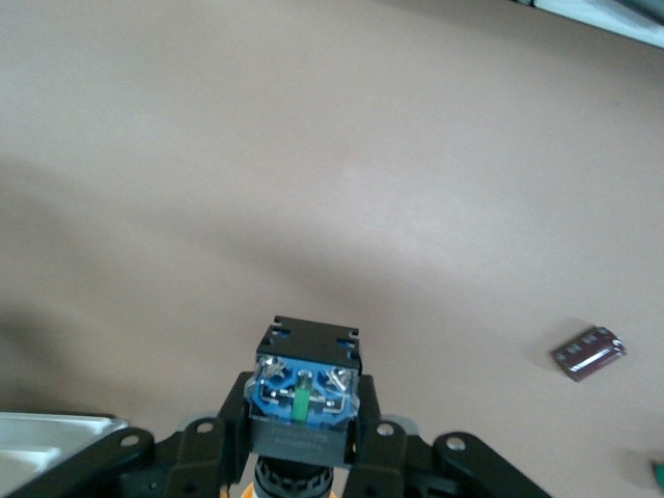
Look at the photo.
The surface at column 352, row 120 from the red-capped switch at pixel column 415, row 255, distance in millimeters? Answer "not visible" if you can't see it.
not visible
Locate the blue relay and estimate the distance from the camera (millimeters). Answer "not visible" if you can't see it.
column 303, row 389, 132 mm
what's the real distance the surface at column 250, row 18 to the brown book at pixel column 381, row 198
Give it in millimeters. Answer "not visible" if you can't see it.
not visible
